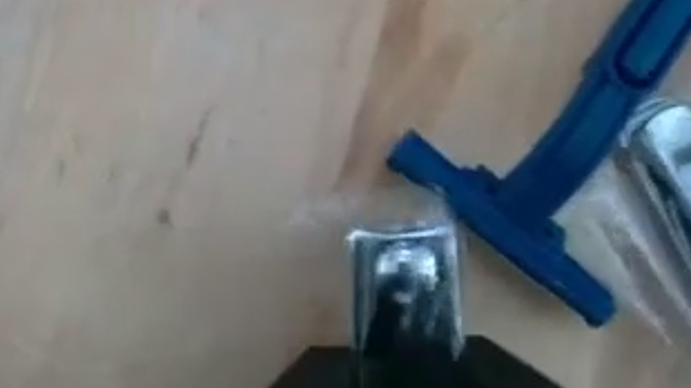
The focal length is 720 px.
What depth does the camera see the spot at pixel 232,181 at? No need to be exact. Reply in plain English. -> Around 10 centimeters.
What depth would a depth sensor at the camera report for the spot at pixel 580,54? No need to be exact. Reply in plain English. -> Maybe 11 centimeters.
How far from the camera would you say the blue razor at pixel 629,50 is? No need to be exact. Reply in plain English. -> I'd say 11 centimeters.
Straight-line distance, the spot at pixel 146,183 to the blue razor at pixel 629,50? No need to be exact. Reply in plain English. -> roughly 7 centimeters
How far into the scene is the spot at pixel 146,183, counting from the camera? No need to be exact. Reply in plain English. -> 10 centimeters, roughly.
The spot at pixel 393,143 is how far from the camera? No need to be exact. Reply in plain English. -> The depth is 11 centimeters.
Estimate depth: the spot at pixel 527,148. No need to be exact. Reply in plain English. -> About 11 centimeters from the camera.
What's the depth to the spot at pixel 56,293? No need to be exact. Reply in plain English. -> Roughly 10 centimeters.
